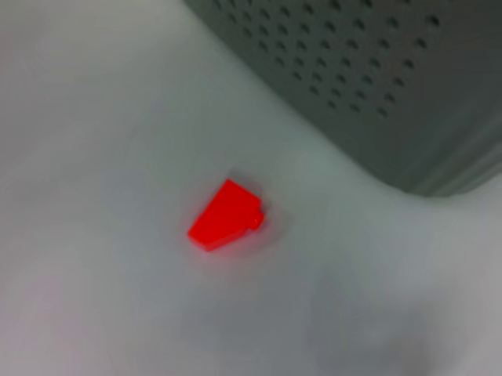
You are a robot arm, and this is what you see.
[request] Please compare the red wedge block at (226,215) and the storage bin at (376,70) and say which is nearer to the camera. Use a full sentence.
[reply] Of the storage bin at (376,70) and the red wedge block at (226,215), the one nearer the lens is the storage bin.
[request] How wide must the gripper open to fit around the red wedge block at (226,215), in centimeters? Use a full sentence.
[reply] The red wedge block at (226,215) measures 3.4 centimeters across.
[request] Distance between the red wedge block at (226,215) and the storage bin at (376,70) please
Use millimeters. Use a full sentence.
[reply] The estimated distance from the storage bin at (376,70) to the red wedge block at (226,215) is 95 millimeters.
